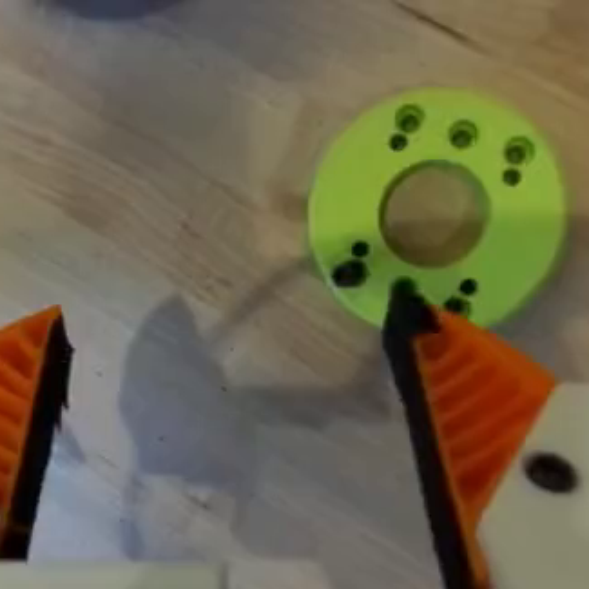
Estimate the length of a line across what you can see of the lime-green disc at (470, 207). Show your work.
Physical size ~ 9.0 cm
Opposite edges: (308, 207), (564, 207)
Size in pixels = 564 - 308 = 256 px
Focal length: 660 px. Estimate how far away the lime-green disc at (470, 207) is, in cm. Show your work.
Depth = focal length * physical size / size in pixels = 660 * 9.0 / 256 = 23.2 cm
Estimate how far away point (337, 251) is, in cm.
25.2
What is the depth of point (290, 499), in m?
0.276
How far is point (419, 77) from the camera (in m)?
0.262
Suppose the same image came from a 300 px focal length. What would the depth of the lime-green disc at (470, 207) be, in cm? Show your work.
Depth = focal length * physical size / size in pixels = 300 * 9.0 / 256 = 10.5 cm
